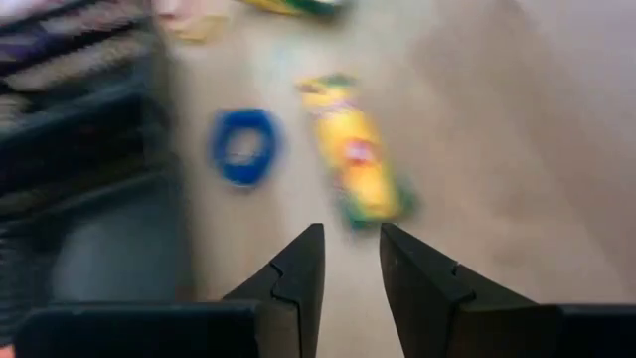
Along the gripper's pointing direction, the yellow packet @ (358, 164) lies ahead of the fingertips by 6.2cm.
